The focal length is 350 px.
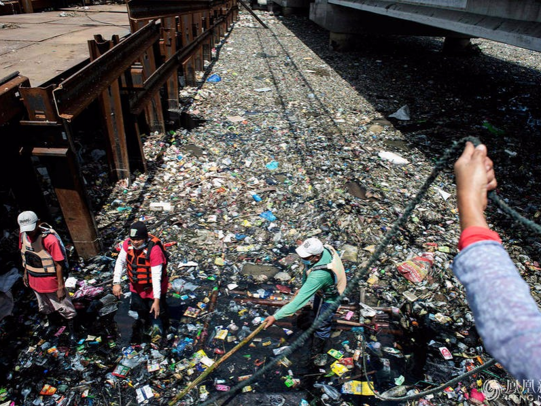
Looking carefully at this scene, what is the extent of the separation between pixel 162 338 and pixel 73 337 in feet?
3.14

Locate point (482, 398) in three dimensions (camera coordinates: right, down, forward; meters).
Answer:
(2.02, 1.87, 3.28)

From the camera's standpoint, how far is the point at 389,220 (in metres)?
5.59

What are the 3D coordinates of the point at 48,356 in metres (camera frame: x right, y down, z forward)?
(-2.25, 1.55, 3.61)

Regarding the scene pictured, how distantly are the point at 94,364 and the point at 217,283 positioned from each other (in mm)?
1574

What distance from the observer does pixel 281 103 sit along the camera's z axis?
1014cm

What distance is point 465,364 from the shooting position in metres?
3.59

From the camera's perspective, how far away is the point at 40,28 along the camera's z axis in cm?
871

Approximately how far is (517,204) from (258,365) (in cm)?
540

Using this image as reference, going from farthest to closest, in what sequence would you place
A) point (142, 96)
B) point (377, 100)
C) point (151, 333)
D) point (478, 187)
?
point (377, 100), point (142, 96), point (151, 333), point (478, 187)

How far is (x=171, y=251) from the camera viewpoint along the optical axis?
4.96m

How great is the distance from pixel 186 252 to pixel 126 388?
1.93 meters

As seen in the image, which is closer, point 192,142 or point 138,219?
point 138,219

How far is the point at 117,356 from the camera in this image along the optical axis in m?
3.65

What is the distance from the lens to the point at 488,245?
1.01 metres

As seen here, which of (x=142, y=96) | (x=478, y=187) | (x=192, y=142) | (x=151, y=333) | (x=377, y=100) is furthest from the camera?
(x=377, y=100)

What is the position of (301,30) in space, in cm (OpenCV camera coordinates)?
(206, -1142, 2309)

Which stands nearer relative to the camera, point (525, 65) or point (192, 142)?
point (192, 142)

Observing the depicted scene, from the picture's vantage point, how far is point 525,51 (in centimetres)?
1982

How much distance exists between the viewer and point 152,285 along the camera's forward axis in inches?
144

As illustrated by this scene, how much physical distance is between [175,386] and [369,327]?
2.15 m

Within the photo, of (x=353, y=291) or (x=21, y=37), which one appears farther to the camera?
(x=21, y=37)

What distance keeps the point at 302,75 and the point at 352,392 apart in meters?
11.6
